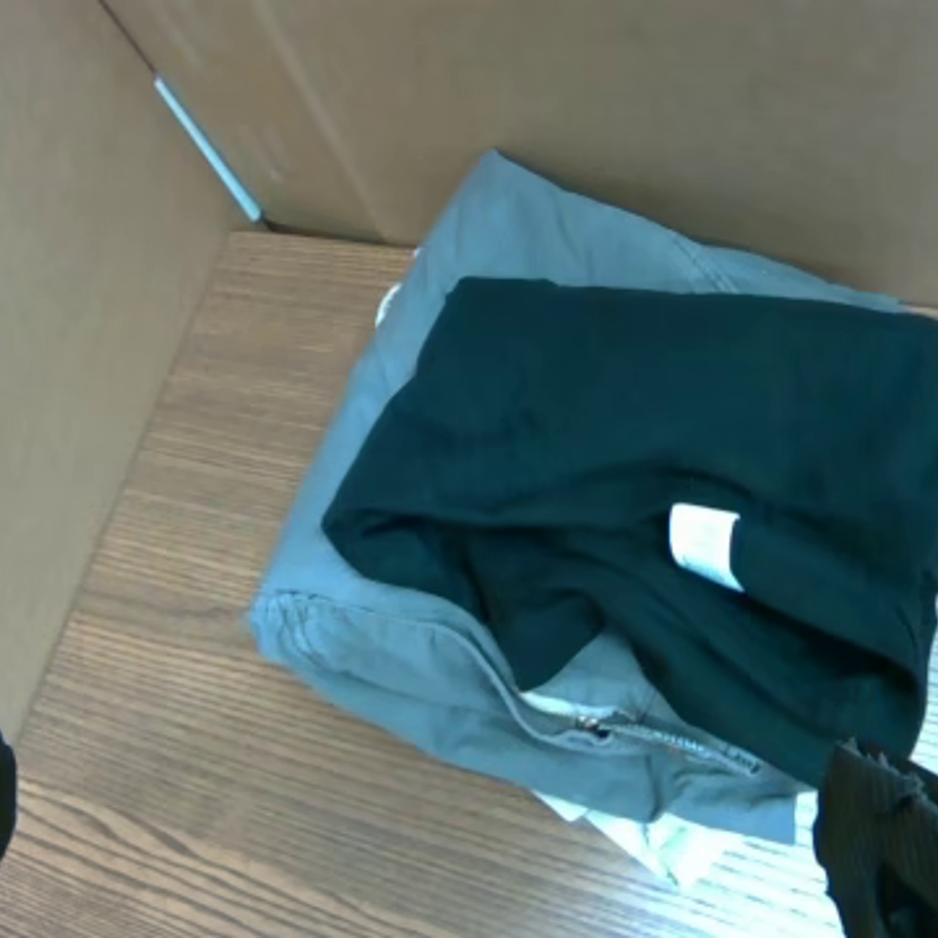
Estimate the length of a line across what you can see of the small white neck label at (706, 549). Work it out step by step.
Physical size ~ 2.7 cm
Endpoints: (706, 506), (706, 577)
Size in pixels = 577 - 506 = 71 px
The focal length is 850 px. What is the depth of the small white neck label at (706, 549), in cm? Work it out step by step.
Depth = focal length * physical size / size in pixels = 850 * 2.7 / 71 = 32.3 cm
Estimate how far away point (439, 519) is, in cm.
35.4
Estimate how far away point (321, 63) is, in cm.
41.2
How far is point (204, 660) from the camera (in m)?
0.49
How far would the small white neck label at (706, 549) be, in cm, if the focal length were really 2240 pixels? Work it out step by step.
Depth = focal length * physical size / size in pixels = 2240 * 2.7 / 71 = 85.2 cm
